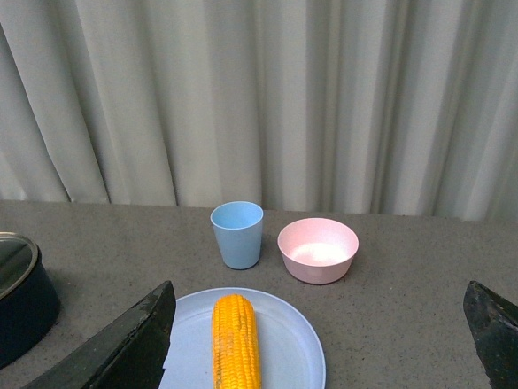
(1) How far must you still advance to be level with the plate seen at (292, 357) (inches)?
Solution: approximately 7.1 in
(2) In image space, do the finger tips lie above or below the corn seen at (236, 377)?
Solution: above
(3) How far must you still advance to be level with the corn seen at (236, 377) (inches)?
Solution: approximately 5.1 in
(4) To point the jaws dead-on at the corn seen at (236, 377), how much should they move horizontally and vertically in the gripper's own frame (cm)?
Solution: left 5.2 cm; down 22.7 cm
